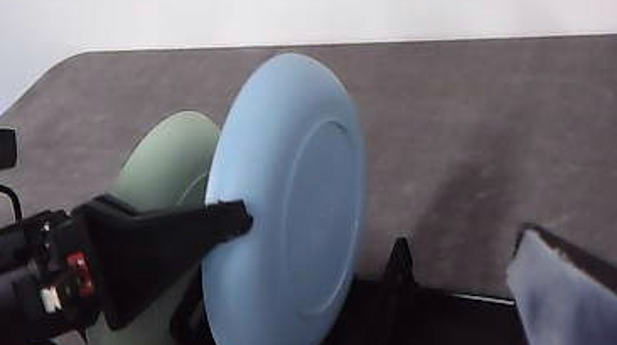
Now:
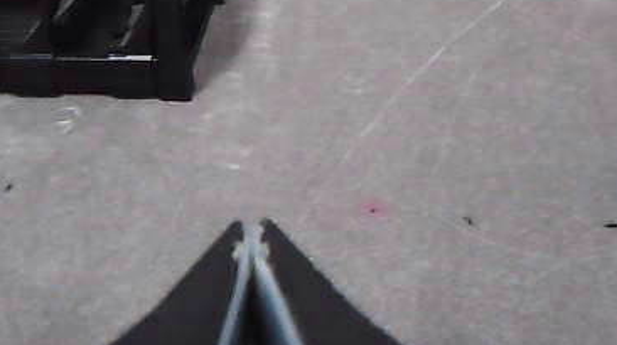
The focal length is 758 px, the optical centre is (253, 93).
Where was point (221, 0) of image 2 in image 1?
out of view
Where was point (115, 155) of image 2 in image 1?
out of view
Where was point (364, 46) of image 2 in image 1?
out of view
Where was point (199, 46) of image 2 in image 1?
out of view
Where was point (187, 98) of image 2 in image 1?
out of view
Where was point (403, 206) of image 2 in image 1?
out of view
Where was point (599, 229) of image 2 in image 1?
out of view
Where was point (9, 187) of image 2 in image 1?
out of view
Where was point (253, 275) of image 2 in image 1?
on the gripper
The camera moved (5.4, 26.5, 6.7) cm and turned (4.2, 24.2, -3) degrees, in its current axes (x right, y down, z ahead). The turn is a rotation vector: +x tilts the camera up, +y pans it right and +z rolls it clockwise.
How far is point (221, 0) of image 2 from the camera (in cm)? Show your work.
Match in image 1: out of view, so can't triangulate
Estimated depth ≈ 47.3 cm
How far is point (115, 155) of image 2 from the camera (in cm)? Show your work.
Match in image 1: out of view, so can't triangulate
Estimated depth ≈ 35.2 cm
